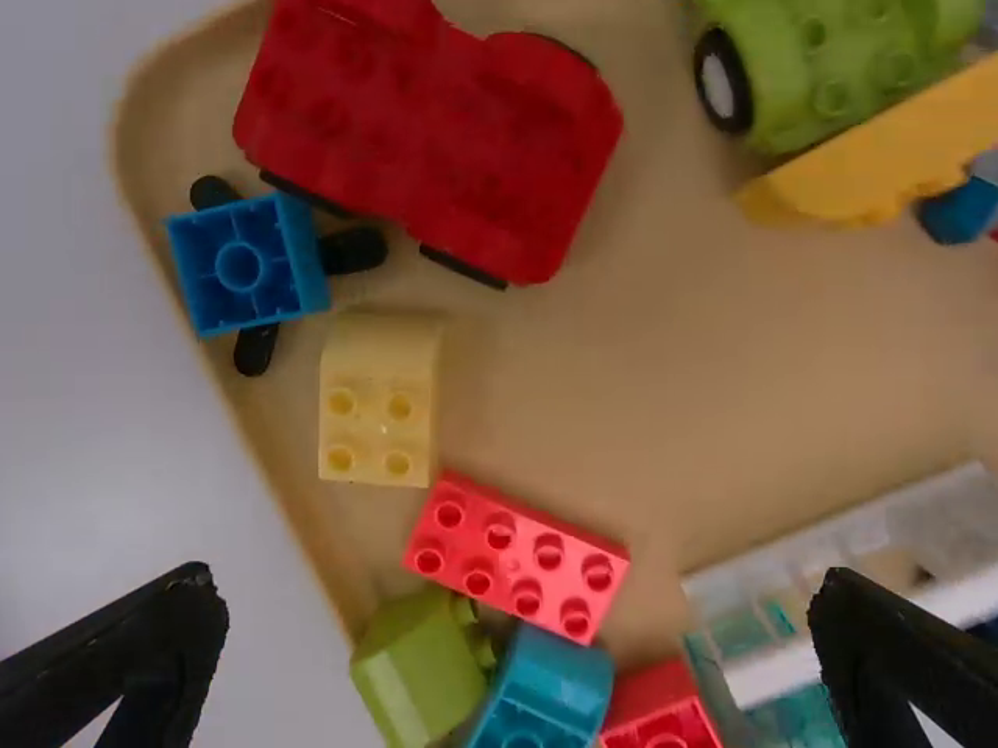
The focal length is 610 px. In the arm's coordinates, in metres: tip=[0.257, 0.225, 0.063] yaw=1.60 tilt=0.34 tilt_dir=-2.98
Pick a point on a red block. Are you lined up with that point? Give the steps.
Red block: at (552, 575)
Going straight down, the gripper lands at: (528, 455)
Gap right in the image: about 0.008 m
Gap up in the image: about -0.035 m
Image right, in the arm's axes = (cos(yaw), sin(yaw)) = (cos(1.60), sin(1.60)) = (-0.029, 1.000)
Image up, in the arm's axes = (-sin(yaw), cos(yaw)) = (-1.000, -0.029)
Move = gap right * image right + gap up * image up = 0.008 * (-0.029, 1.000) + (-0.035) * (-1.000, -0.029) = (0.035, 0.009) m
New position = tip + move = (0.257, 0.225) + (0.035, 0.009) = (0.292, 0.234) m
Distance to move = sqrt(0.035^2 + 0.009^2) = 0.036 m
Lined up (within 0.02 m)? 0.036 >= 0.02, so no
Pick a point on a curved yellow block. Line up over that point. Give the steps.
Curved yellow block: at (902, 156)
Going straight down, the gripper lands at: (528, 455)
Gap right in the image: about 0.086 m
Gap up in the image: about 0.080 m
Image right, in the arm's axes = (cos(yaw), sin(yaw)) = (cos(1.60), sin(1.60)) = (-0.029, 1.000)
Image up, in the arm's axes = (-sin(yaw), cos(yaw)) = (-1.000, -0.029)
Move = gap right * image right + gap up * image up = 0.086 * (-0.029, 1.000) + 0.080 * (-1.000, -0.029) = (-0.082, 0.084) m
New position = tip + move = (0.257, 0.225) + (-0.082, 0.084) = (0.175, 0.309) m
Distance to move = sqrt((-0.082)^2 + 0.084^2) = 0.117 m
Already lined up (within 0.02 m)? 0.117 >= 0.02, so no
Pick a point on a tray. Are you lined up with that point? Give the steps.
Tray: at (719, 381)
Going straight down, the gripper lands at: (528, 455)
Gap right in the image: about 0.057 m
Gap up in the image: about 0.023 m
Image right, in the arm's axes = (cos(yaw), sin(yaw)) = (cos(1.60), sin(1.60)) = (-0.029, 1.000)
Image up, in the arm's axes = (-sin(yaw), cos(yaw)) = (-1.000, -0.029)
Move = gap right * image right + gap up * image up = 0.057 * (-0.029, 1.000) + 0.023 * (-1.000, -0.029) = (-0.025, 0.056) m
New position = tip + move = (0.257, 0.225) + (-0.025, 0.056) = (0.232, 0.281) m
Distance to move = sqrt((-0.025)^2 + 0.056^2) = 0.061 m
Lined up (within 0.02 m)? 0.061 >= 0.02, so no
